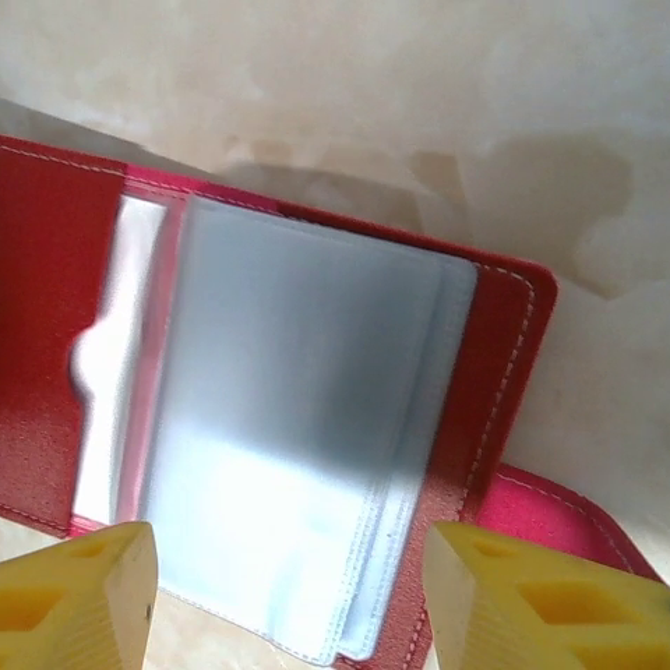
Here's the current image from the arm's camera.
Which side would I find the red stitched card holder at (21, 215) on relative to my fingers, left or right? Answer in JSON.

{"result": "left"}

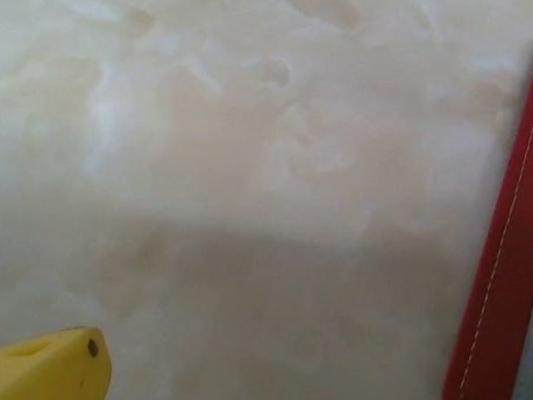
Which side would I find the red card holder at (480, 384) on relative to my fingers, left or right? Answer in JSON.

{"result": "right"}

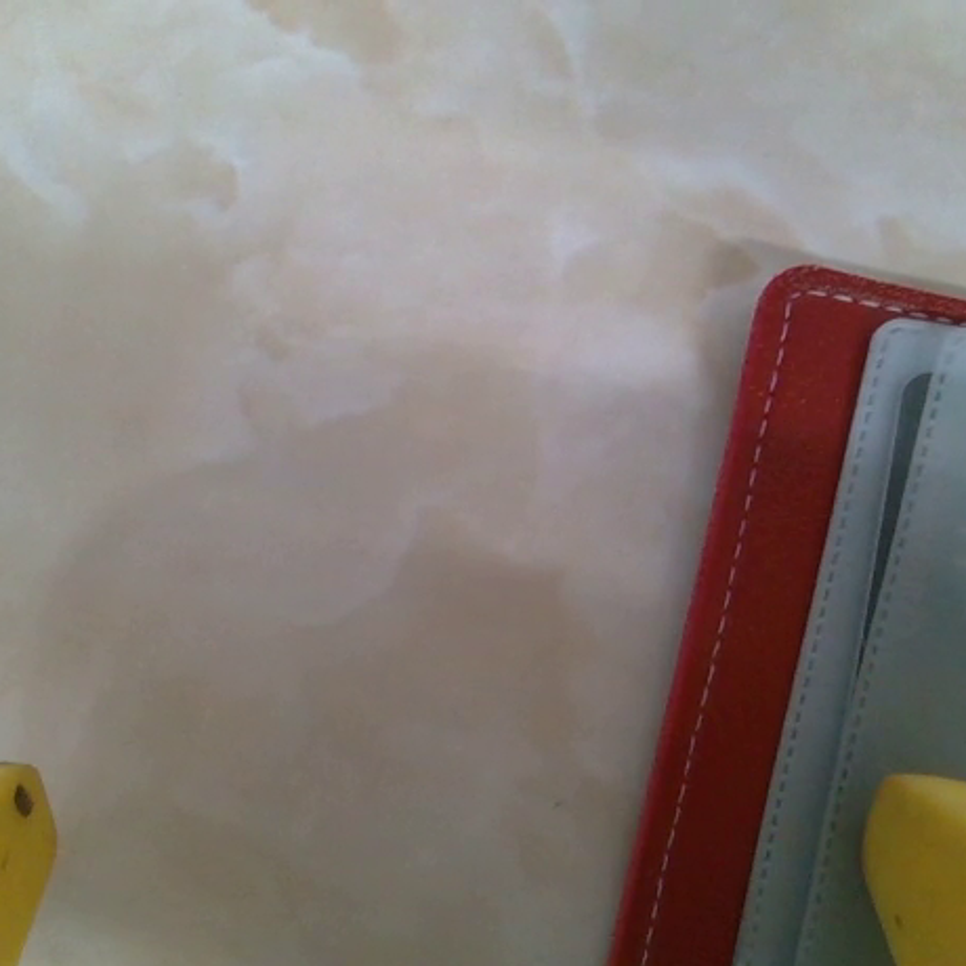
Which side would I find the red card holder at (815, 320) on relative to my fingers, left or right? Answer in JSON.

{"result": "right"}

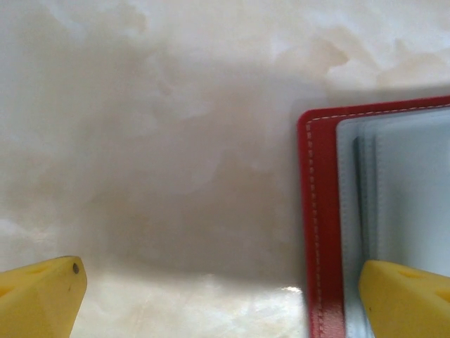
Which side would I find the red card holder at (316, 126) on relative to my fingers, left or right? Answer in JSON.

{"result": "right"}

